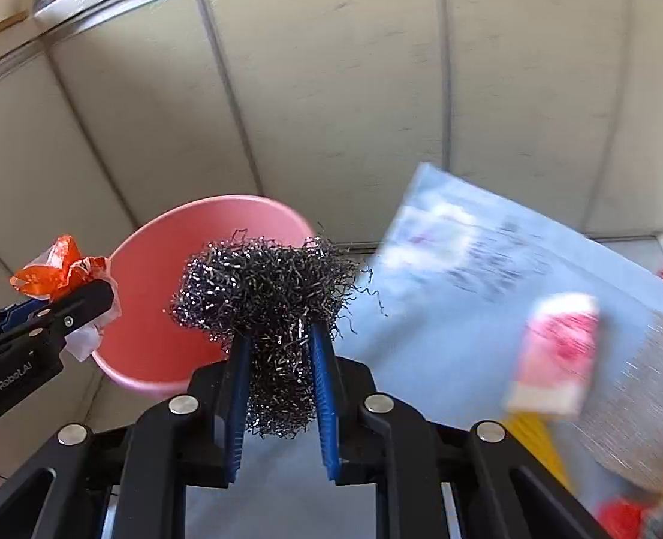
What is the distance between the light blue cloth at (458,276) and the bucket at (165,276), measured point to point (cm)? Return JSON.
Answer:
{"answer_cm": 30.9}
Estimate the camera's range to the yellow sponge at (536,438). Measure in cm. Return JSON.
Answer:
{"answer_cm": 17.6}
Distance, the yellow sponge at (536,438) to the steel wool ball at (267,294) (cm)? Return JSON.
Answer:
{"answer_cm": 18.1}
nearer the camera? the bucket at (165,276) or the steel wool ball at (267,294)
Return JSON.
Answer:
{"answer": "steel wool ball"}
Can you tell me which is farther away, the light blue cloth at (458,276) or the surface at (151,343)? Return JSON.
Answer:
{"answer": "surface at (151,343)"}
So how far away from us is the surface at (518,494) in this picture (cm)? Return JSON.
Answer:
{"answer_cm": 5.9}
